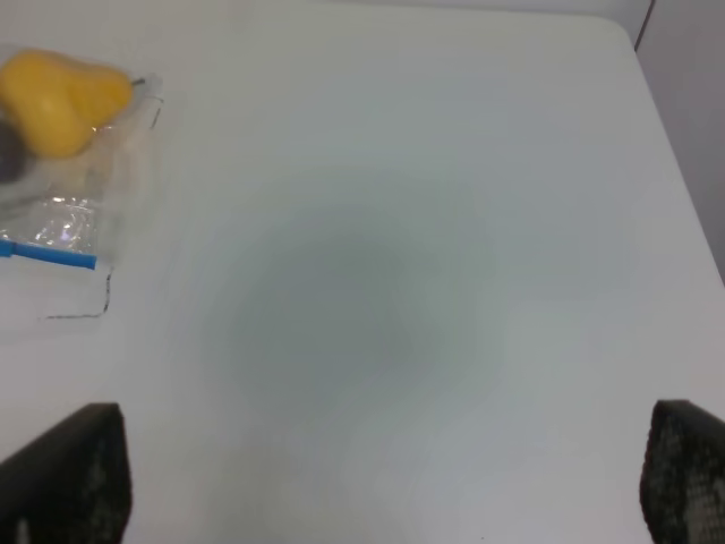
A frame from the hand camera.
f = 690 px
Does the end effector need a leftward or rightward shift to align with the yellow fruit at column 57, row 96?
Left.
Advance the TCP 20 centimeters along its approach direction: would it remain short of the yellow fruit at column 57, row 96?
Yep.
